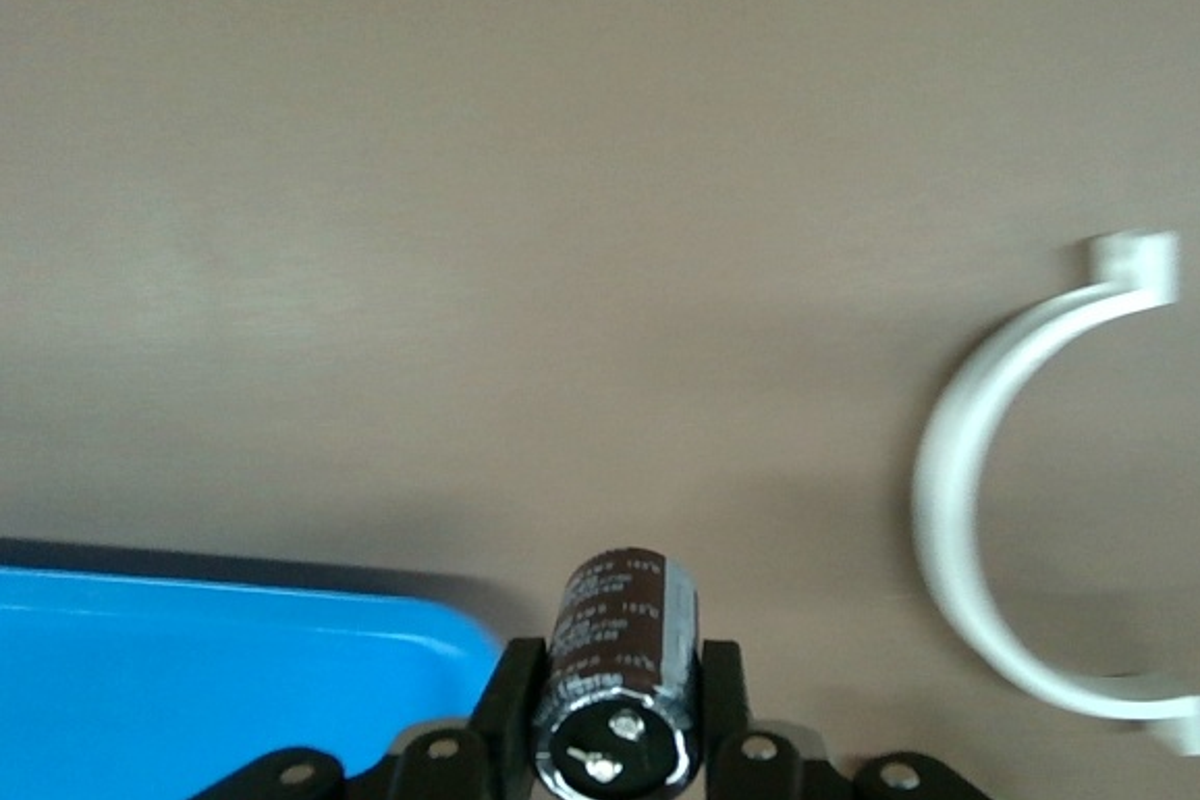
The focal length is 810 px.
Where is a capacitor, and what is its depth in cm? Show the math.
Pixel: (617, 674)
Endpoints: (544, 682), (696, 682)
Size in the image = 696 - 544 = 152 px
Real size ≈ 2.5 cm
Distance from the camera = focal length × real size / size in the image = 810 × 2.5 / 152 = 13.3 cm
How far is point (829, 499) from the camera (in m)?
0.305
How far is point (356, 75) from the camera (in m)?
0.278
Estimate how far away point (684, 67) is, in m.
0.285
